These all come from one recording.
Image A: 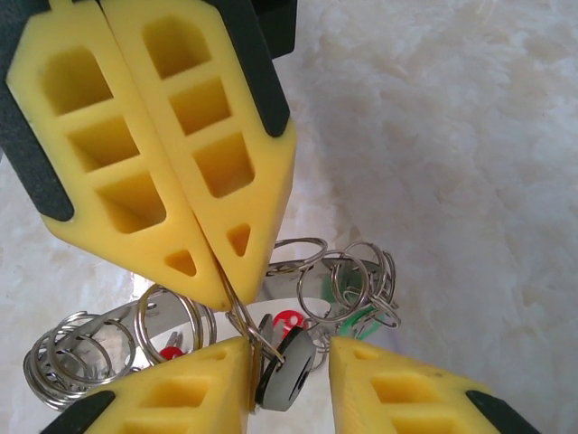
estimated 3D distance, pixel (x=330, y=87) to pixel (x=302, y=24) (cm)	10
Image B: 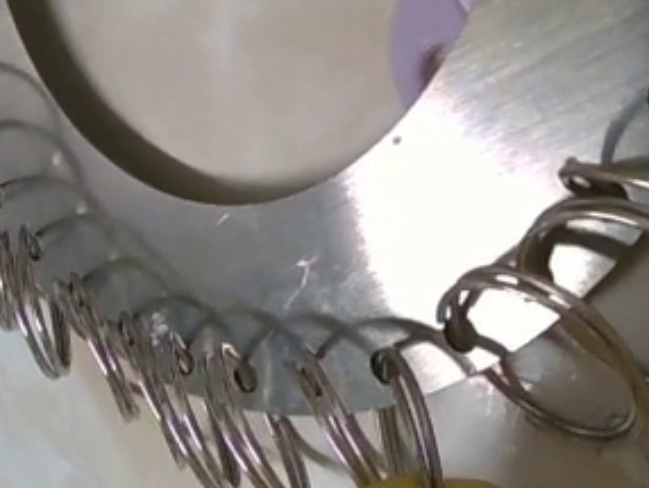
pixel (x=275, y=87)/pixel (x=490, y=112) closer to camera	pixel (x=490, y=112)
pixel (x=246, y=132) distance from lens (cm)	12
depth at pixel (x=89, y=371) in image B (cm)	14
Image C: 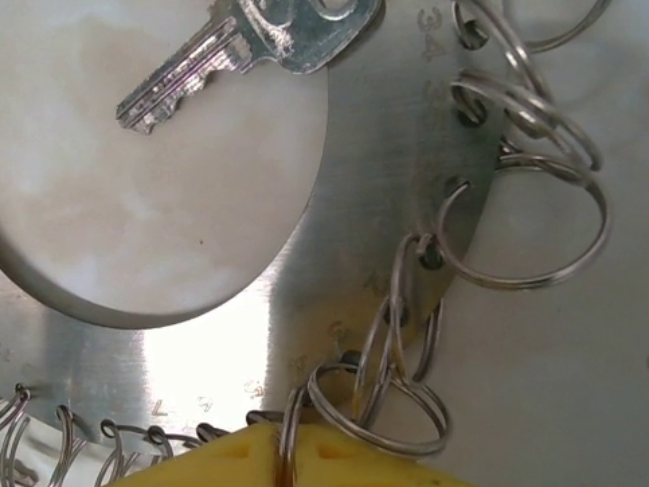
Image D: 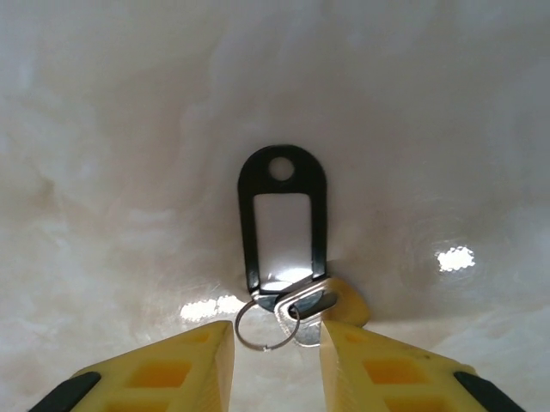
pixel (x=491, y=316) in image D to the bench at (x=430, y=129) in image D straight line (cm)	6
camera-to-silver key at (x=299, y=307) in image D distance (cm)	10
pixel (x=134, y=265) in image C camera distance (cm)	10
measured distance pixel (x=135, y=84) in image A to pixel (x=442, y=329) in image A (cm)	22
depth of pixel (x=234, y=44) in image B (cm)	12
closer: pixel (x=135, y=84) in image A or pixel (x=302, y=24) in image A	pixel (x=135, y=84) in image A
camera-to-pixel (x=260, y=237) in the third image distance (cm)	10
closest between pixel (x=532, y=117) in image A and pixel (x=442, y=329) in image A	pixel (x=442, y=329) in image A
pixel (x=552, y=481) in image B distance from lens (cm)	10
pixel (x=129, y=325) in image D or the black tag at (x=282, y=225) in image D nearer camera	black tag at (x=282, y=225) in image D
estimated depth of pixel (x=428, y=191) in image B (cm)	10
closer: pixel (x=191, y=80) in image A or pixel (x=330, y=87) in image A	pixel (x=191, y=80) in image A
